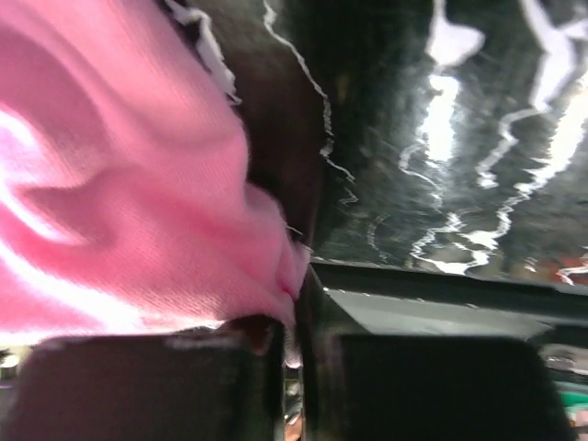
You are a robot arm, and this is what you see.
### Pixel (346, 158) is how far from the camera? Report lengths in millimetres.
Approx. 83 millimetres

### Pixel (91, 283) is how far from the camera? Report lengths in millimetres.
Approx. 82 millimetres

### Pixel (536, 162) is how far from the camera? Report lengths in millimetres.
Approx. 71 millimetres

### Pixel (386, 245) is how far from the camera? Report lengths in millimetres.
Approx. 125 millimetres

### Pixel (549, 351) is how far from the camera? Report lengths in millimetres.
Approx. 180 millimetres

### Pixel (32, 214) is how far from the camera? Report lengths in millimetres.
Approx. 76 millimetres

